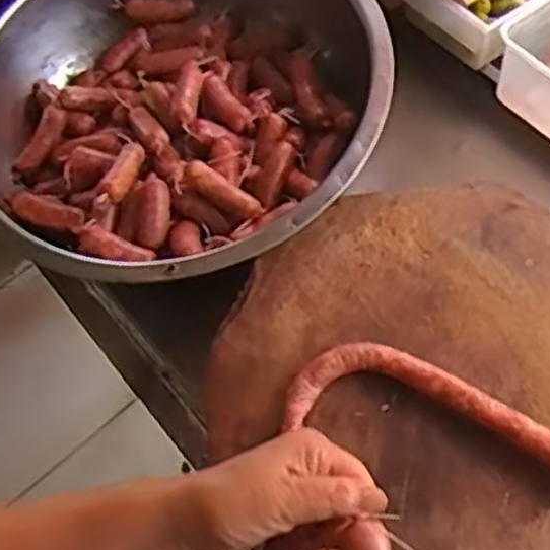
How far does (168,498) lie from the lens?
17.75 inches

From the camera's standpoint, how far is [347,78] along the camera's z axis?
2.738ft

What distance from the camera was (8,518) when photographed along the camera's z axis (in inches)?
18.55

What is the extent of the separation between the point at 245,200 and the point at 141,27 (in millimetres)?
298

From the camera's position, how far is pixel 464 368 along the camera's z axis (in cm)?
68.2

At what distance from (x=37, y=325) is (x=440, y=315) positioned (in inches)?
42.48

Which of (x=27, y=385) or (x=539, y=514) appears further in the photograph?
(x=27, y=385)

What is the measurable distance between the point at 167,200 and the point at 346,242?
173mm

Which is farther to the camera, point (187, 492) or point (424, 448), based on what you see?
point (424, 448)

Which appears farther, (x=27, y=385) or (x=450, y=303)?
(x=27, y=385)

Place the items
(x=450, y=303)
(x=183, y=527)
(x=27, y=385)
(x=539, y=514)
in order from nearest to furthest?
(x=183, y=527) < (x=539, y=514) < (x=450, y=303) < (x=27, y=385)

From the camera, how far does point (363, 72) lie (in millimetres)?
820

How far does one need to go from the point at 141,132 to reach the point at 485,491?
48.2 cm

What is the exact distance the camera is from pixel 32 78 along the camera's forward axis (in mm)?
915

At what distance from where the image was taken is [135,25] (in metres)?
0.951

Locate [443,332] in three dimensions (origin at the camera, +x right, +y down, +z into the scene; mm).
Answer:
(146, 49, 695)

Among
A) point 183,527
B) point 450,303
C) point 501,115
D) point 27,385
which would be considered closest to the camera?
point 183,527

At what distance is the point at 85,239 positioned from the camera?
0.770 meters

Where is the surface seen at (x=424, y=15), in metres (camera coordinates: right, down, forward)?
(0.154, -0.267, 0.822)

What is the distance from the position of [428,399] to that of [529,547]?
0.132 meters

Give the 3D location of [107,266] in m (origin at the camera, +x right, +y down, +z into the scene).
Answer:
(-0.148, -0.008, 0.717)

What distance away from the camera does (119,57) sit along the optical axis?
0.914 meters

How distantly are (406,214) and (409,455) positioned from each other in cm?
22.1
